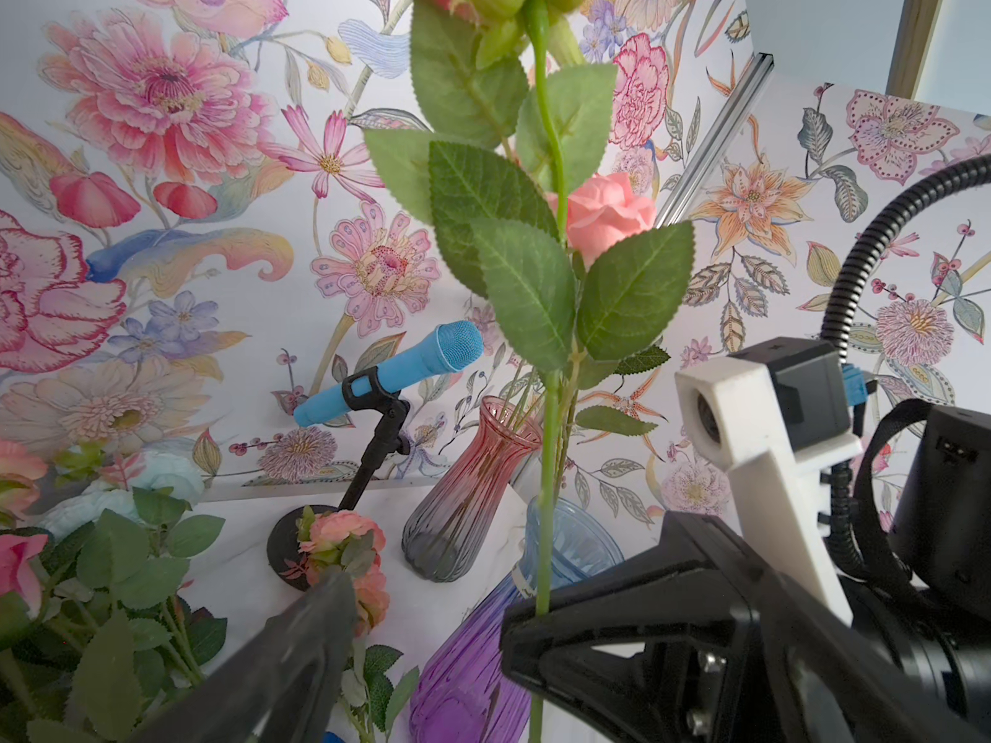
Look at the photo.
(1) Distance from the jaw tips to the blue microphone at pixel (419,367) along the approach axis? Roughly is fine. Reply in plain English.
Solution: The gripper's remaining advance to be level with the blue microphone at pixel (419,367) is 31 cm.
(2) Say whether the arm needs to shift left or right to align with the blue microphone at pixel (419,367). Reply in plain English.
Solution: In this image, the blue microphone at pixel (419,367) sits on the gripper's left.
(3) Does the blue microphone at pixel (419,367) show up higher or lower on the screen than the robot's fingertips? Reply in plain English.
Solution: The blue microphone at pixel (419,367) is higher in the photo.
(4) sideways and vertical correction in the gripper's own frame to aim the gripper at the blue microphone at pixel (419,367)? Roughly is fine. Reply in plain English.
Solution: The in-plane displacement from the gripper axis to the blue microphone at pixel (419,367) amounts to 14 cm to the left and 11 cm down.
